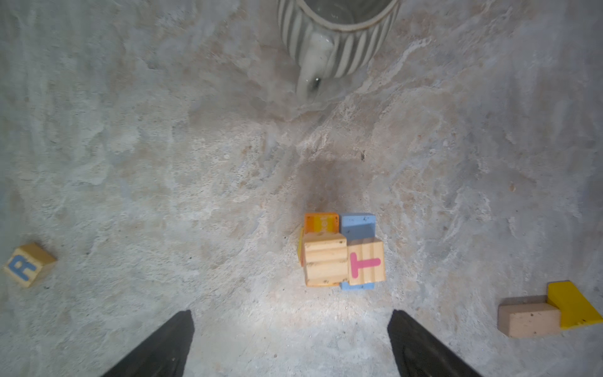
**my fingertips and the plain wood block at (526, 319): how far apart?
Options: 31.9 cm | 55.2 cm**
31.9 cm

**my fingertips and the natural cube at (365, 250): how far apart?
Options: 9.2 cm | 28.7 cm | 19.7 cm | 13.5 cm**
9.2 cm

